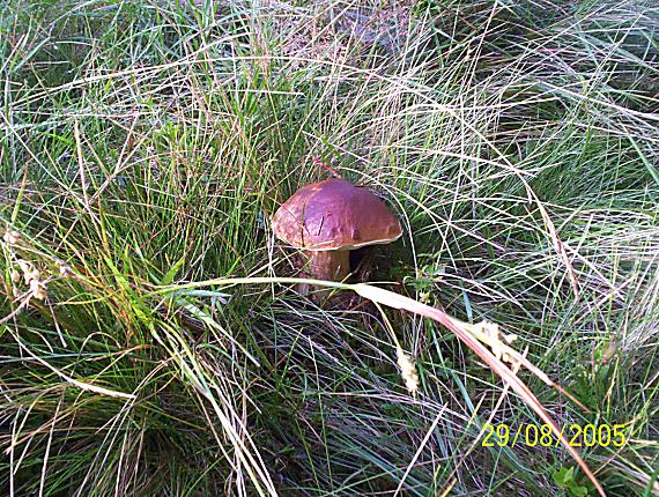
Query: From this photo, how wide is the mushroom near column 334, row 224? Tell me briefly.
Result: 130mm
